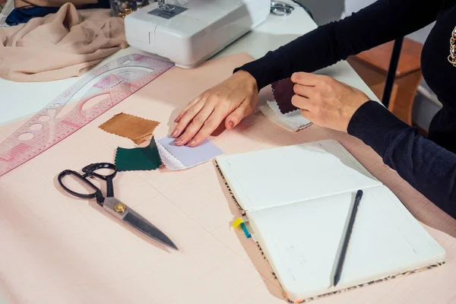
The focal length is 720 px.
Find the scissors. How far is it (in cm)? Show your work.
Position in the image: (112, 201)
Edges: (64, 170), (176, 249)
Size in pixels = sqrt((176 - 64)^2 + (249 - 170)^2) = 137 px
Actual size ≈ 19.7 cm
Distance = focal length * actual size / size in pixels = 720 * 19.7 / 137 = 103.5 cm
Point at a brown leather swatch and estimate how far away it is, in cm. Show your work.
Position in the image: (130, 127)
Edges: (99, 125), (154, 129)
Size in pixels = sqrt((154 - 99)^2 + (129 - 125)^2) = 55 px
Actual size ≈ 9.4 cm
Distance = focal length * actual size / size in pixels = 720 * 9.4 / 55 = 123.1 cm
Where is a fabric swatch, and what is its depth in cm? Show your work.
Position in the image: (191, 151)
Edges: (159, 142), (222, 153)
Size in pixels = sqrt((222 - 159)^2 + (153 - 142)^2) = 64 px
Actual size ≈ 10.4 cm
Distance = focal length * actual size / size in pixels = 720 * 10.4 / 64 = 117.0 cm
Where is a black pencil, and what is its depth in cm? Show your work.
Position in the image: (346, 239)
Edges: (334, 285), (359, 190)
Size in pixels = sqrt((359 - 334)^2 + (285 - 190)^2) = 98 px
Actual size ≈ 13.1 cm
Distance = focal length * actual size / size in pixels = 720 * 13.1 / 98 = 96.2 cm
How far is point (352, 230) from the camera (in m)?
0.98
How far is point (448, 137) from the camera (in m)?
1.17
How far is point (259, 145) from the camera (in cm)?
118.8
